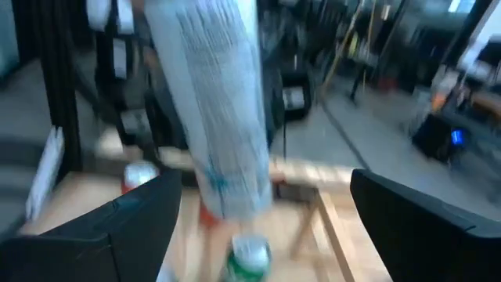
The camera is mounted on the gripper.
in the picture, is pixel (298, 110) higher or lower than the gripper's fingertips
higher
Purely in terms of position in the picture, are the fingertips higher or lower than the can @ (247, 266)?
higher
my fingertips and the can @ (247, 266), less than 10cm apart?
no
